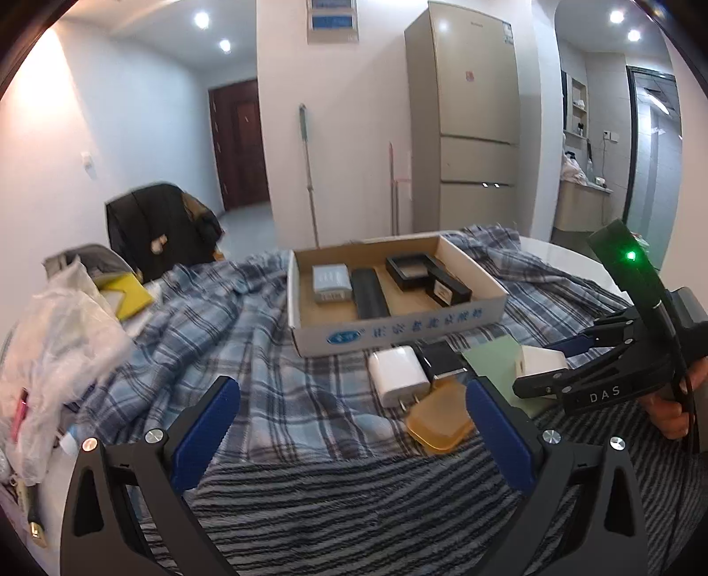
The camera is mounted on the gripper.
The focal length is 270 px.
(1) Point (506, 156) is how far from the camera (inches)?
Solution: 46.7 inches.
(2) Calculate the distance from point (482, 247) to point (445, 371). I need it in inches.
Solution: 10.6 inches.
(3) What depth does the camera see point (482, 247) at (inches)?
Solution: 15.6 inches.
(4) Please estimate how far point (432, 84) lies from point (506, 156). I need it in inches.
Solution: 22.1 inches.
